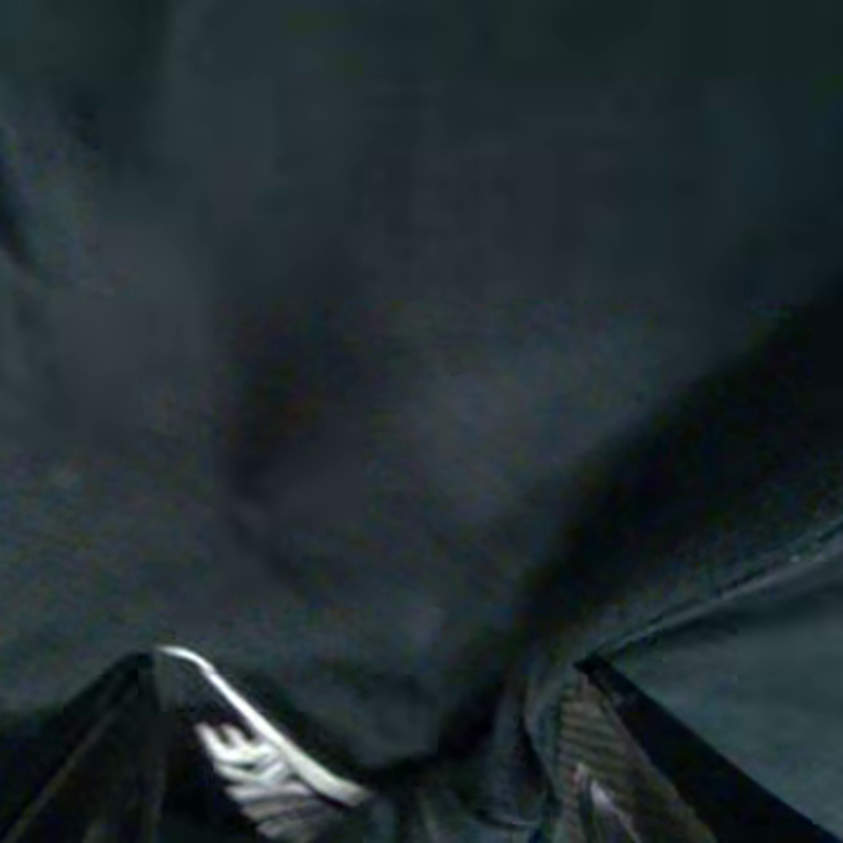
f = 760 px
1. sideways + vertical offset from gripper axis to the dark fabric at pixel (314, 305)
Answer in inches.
Left by 0.2 in, then up by 1.6 in.
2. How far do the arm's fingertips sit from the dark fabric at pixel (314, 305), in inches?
~2.0 in.
